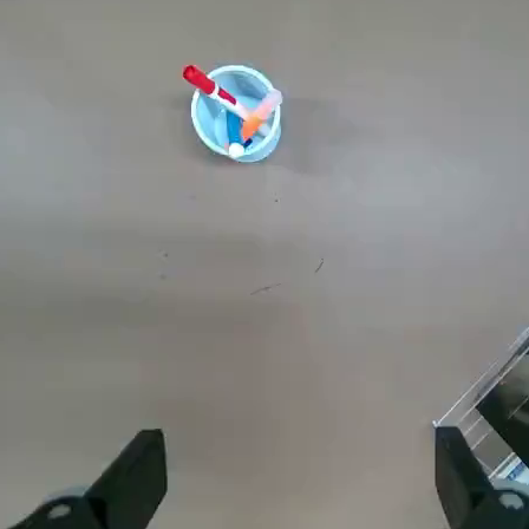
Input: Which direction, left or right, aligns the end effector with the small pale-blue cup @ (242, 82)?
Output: Left.
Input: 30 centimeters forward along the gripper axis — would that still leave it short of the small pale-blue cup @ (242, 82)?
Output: Yes.
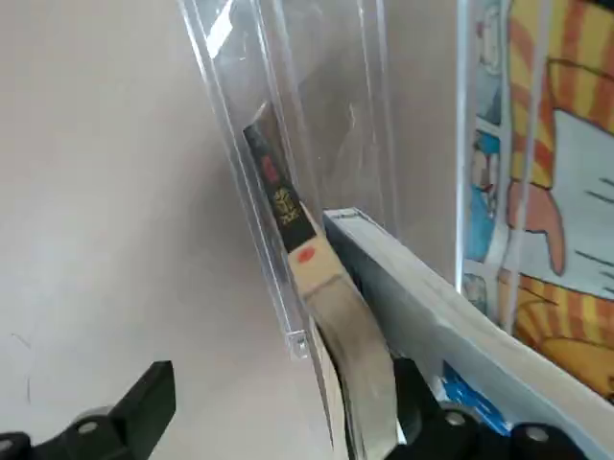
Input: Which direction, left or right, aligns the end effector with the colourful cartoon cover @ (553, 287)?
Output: Right.
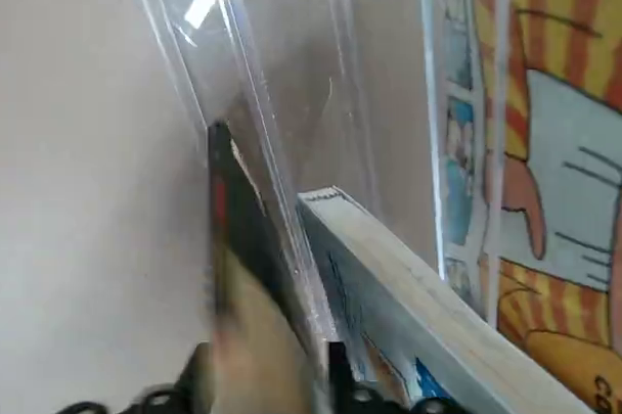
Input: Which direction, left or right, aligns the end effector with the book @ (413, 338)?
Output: Right.
